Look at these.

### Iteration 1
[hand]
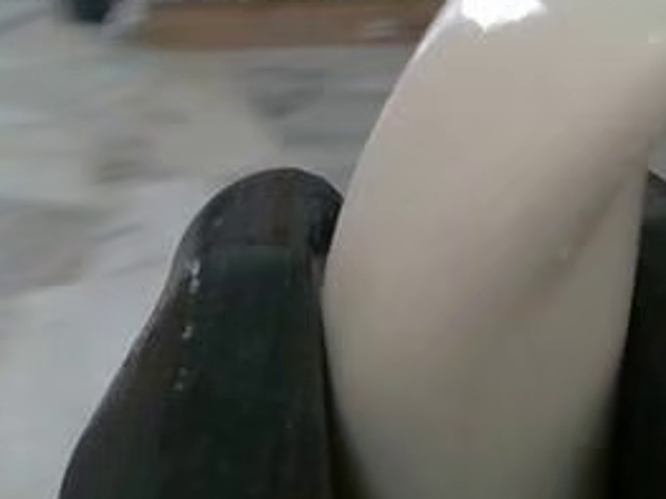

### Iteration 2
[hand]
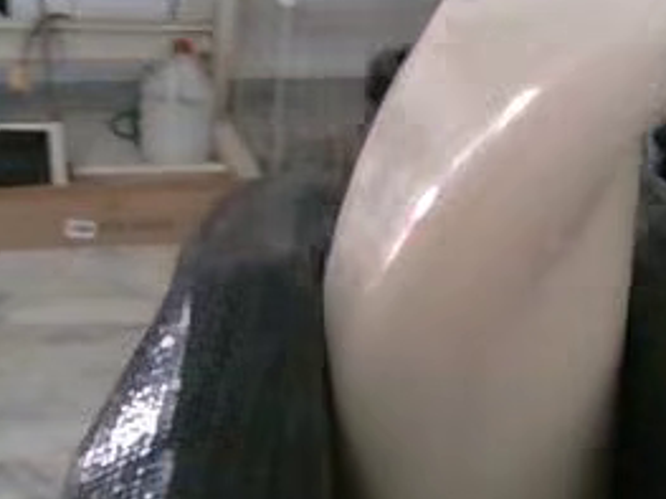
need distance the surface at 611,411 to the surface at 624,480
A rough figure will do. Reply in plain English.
~5mm

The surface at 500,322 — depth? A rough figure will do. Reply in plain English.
The surface at 500,322 sits about 62mm away.

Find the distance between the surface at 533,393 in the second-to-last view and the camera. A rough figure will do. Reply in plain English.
64mm.

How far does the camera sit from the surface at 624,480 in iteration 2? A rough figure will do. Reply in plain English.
Roughly 68mm from the viewpoint.

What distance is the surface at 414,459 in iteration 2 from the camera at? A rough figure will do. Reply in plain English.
The depth is 67mm.

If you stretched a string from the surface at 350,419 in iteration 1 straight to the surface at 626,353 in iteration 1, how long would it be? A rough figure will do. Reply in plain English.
About 19mm, straight-line.

